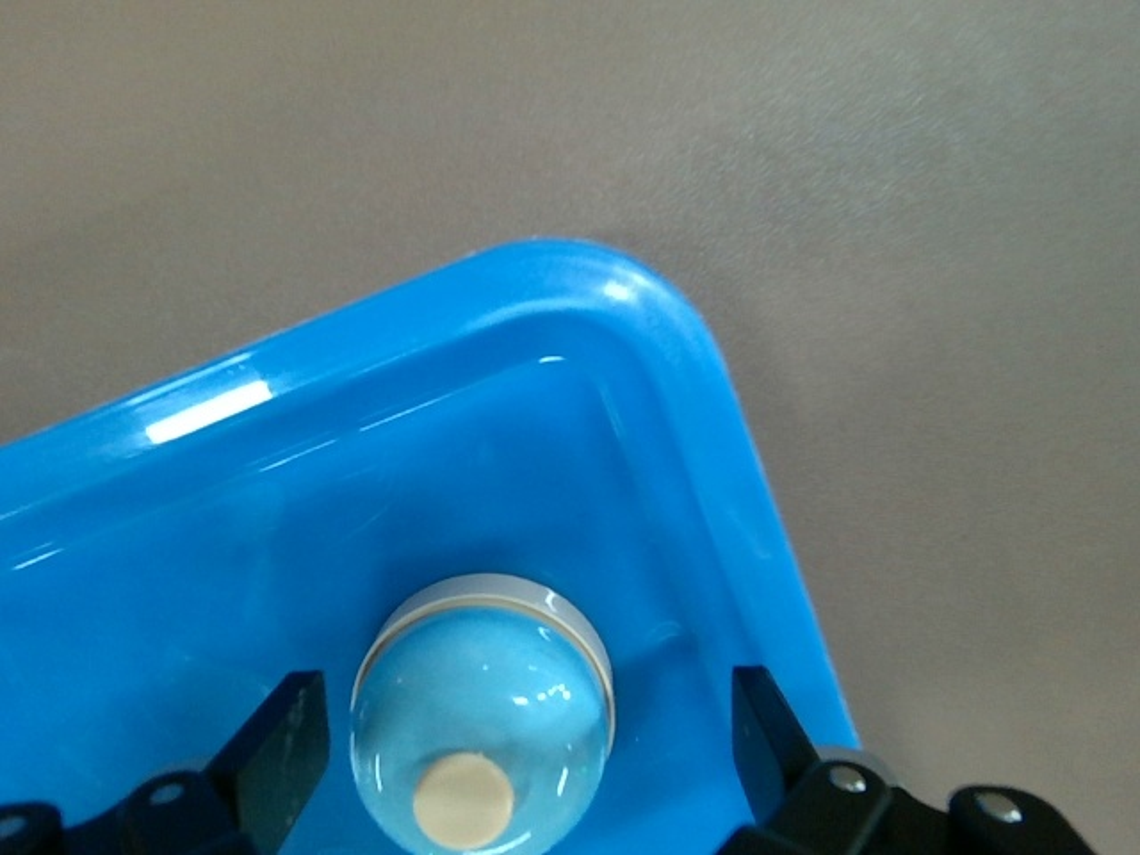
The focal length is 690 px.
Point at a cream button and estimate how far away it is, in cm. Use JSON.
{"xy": [465, 797], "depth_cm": 13.2}
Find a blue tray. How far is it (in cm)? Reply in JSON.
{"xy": [524, 414], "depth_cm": 16.6}
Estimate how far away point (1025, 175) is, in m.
0.161
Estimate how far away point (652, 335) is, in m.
0.133
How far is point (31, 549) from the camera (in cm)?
16.5
